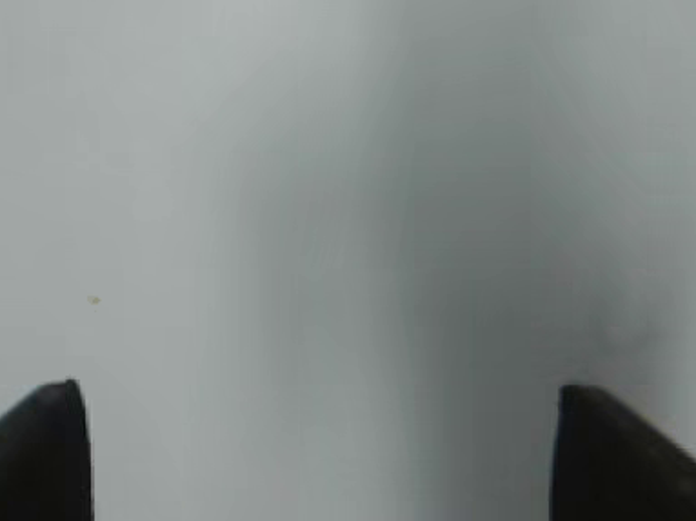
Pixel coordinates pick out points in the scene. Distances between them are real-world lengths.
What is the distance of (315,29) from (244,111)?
0.101 ft

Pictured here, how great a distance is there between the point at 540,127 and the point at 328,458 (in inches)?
4.81

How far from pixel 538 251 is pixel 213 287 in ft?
0.32

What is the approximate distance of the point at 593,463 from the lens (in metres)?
0.10

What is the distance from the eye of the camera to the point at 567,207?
0.26 metres

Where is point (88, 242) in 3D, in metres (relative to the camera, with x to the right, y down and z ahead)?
(-0.078, -0.005, 0.266)

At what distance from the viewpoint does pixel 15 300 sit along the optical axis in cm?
27.1

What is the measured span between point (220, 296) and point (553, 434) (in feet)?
0.37

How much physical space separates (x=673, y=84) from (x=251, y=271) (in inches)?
5.17

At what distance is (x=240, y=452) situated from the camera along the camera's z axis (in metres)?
0.29

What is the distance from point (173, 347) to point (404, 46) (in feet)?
0.38

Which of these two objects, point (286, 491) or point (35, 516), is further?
point (286, 491)

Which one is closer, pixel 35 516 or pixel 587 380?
pixel 35 516

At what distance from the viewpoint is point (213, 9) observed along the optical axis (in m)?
0.24

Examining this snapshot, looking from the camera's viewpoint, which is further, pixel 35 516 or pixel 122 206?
pixel 122 206

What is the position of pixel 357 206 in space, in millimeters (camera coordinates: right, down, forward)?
(3, -16, 263)

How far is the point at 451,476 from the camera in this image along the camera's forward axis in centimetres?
29.1

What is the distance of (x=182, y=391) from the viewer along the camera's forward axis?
0.923ft

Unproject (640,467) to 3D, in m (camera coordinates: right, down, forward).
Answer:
(0.030, 0.021, 0.096)

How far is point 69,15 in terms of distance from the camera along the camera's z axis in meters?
0.25

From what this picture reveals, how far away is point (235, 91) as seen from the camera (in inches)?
9.94
